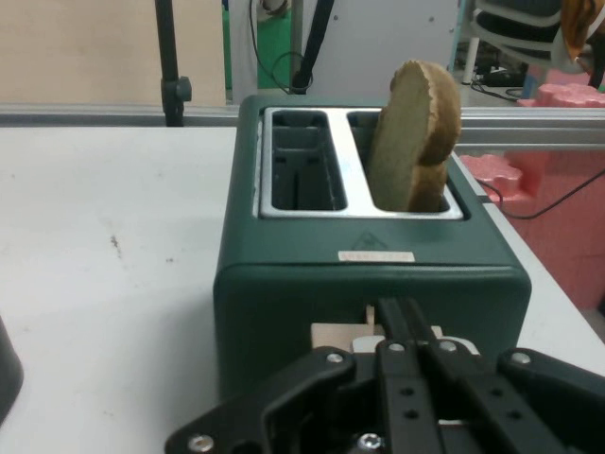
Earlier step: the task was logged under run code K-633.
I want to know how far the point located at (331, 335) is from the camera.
Roughly 21.1 centimetres

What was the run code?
The run code was K-633.

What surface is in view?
It's a white tabletop with a few dark marks.

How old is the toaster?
I can't tell its age from the photo.

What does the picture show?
A dark green two-slot toaster with a slice of bread sticking out of one slot stands on a white table, with a black gripper in front of it.

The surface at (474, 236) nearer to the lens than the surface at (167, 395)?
Yep

